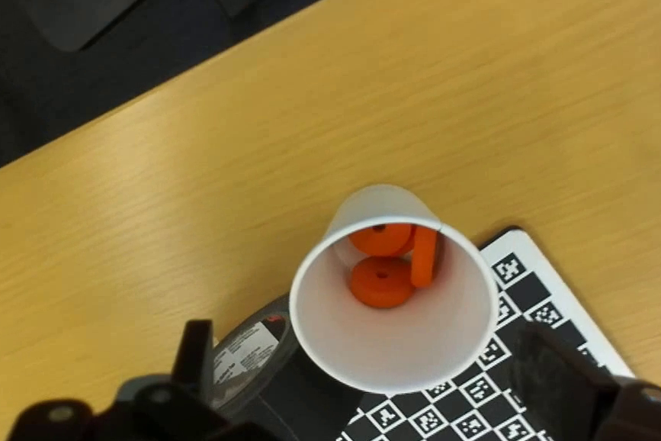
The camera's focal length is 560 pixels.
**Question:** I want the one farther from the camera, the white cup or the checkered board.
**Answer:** the checkered board

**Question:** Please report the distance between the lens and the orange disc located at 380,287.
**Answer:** approx. 318 mm

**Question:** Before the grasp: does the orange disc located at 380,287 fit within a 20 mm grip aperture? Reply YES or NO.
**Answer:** NO

